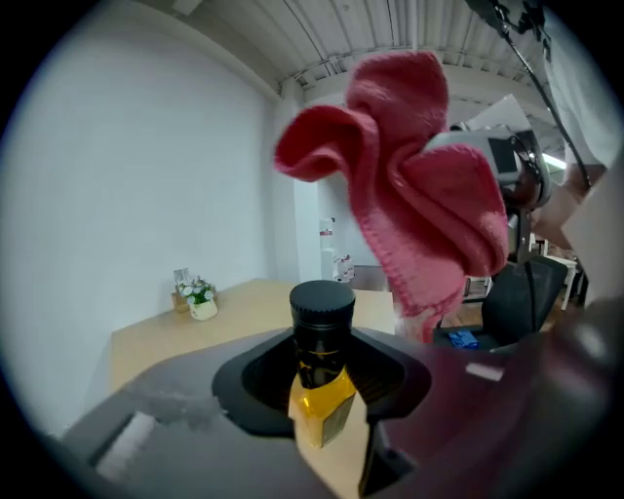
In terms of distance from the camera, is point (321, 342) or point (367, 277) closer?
point (321, 342)

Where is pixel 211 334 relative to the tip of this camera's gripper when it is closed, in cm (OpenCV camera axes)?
(-38.0, 24.8, 31.4)

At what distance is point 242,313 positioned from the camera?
58.9 cm

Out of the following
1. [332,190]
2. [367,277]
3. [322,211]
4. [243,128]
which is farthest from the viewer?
[367,277]

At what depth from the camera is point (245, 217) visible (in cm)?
104.1

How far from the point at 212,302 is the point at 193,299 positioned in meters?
0.096

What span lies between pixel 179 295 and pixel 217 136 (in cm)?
101.5

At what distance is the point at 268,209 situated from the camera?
1.273 m

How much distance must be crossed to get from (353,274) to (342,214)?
1494 millimetres

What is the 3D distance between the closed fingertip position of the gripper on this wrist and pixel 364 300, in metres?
0.628

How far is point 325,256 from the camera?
2037 mm

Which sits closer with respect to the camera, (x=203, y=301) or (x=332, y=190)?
(x=203, y=301)

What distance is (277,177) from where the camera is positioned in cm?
127.6

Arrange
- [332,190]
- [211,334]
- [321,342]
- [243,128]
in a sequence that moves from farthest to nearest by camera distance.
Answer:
1. [332,190]
2. [243,128]
3. [211,334]
4. [321,342]

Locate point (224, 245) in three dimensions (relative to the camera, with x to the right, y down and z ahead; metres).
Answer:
(-0.597, -0.042, 0.891)

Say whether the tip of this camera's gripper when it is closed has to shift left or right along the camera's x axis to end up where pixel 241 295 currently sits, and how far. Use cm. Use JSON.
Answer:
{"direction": "left", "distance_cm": 43.1}

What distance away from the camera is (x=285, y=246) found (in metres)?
1.332

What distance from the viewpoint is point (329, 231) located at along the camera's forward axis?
205.1 centimetres

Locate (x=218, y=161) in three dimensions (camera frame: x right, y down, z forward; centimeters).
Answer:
(-63.6, -60.2, 78.8)

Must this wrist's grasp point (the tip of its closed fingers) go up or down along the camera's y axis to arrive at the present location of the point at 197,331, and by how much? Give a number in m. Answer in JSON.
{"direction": "down", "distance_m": 0.253}

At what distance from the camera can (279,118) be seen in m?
1.189

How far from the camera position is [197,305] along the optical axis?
1.622 ft

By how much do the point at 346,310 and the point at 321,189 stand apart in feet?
8.776

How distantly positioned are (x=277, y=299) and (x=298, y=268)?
0.590 meters

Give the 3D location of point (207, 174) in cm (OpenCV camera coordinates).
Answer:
(-66.3, -47.4, 73.2)

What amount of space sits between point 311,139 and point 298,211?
1.264m

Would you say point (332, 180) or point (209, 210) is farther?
point (332, 180)
